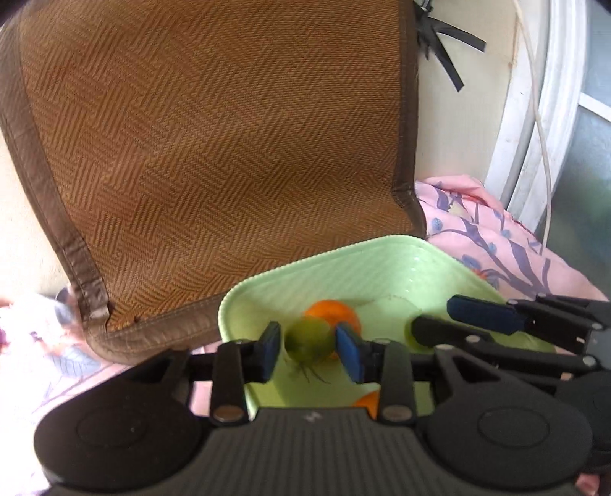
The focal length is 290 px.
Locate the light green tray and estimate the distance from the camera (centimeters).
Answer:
[382, 263], 21.6 centimeters

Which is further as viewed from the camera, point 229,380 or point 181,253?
point 181,253

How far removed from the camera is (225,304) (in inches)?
6.09

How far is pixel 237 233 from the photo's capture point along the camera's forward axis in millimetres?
246

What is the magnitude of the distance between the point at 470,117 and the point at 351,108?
0.773 ft

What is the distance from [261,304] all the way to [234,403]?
0.379 ft

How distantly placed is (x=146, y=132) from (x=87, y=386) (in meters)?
0.193

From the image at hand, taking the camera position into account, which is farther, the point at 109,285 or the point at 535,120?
the point at 535,120

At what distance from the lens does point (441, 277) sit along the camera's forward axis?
0.203 metres

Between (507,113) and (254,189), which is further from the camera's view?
(507,113)

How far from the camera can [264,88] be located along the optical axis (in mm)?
184

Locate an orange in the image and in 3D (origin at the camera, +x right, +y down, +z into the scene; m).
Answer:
(335, 310), at (0.015, 0.030, 0.177)

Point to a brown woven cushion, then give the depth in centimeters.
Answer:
[214,152], 19.7 centimeters

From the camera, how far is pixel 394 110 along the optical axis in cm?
24.3

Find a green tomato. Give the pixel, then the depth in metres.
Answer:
[307, 339], 0.144 metres

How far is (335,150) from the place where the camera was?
0.243 m

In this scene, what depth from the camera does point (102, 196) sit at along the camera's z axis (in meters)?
0.172

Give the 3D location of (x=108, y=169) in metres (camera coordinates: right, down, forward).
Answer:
(-0.152, -0.069, 0.164)

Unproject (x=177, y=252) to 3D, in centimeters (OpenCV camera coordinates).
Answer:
(-11.7, -0.9, 22.8)

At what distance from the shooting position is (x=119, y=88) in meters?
0.134
